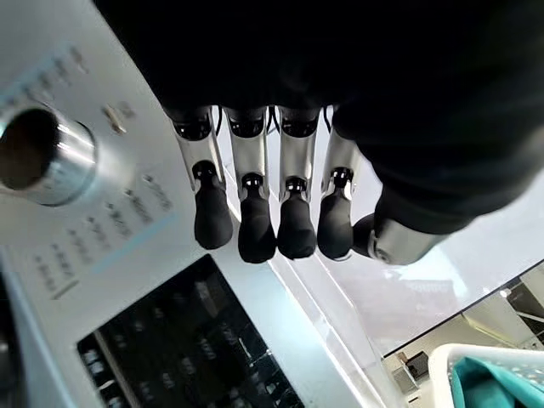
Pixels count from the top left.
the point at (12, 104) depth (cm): 22.6
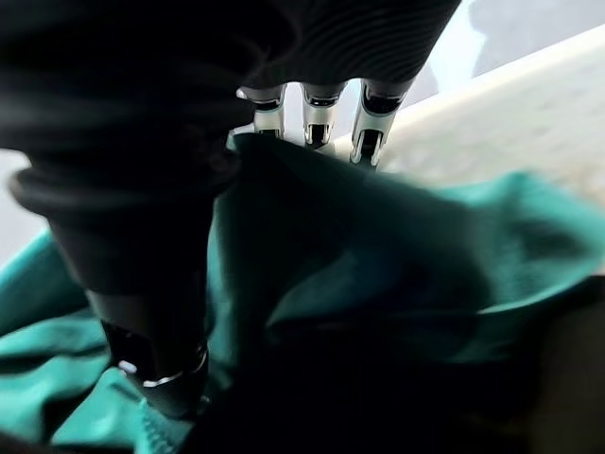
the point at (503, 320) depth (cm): 12.8
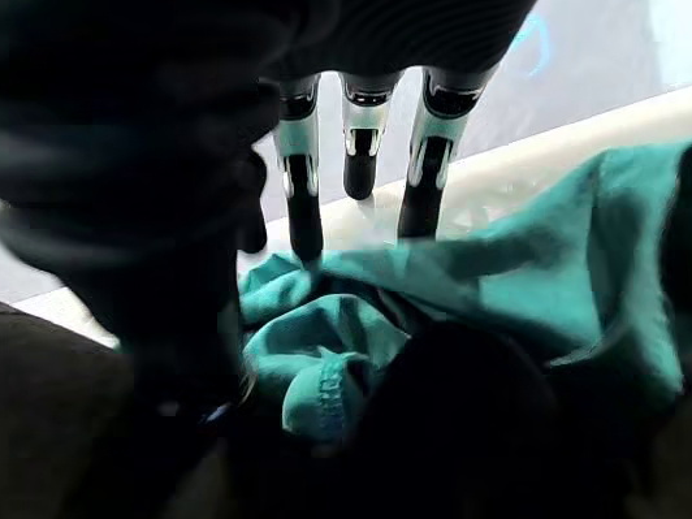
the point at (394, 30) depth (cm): 8.0
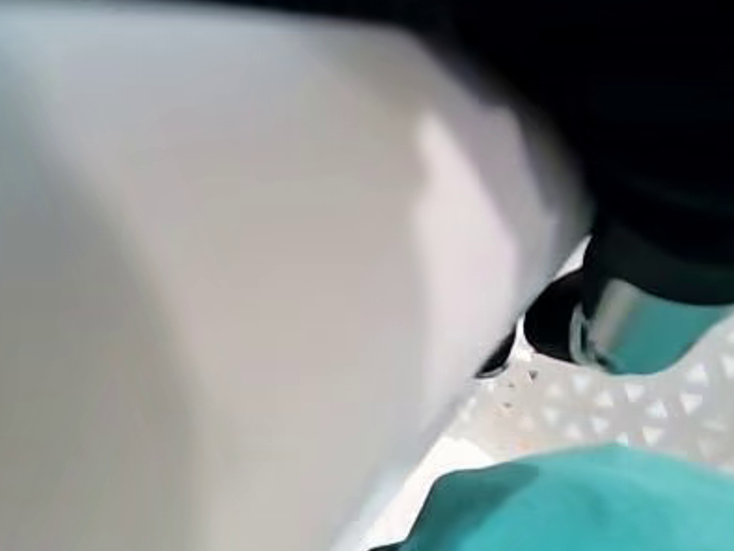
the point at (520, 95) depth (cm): 7.0
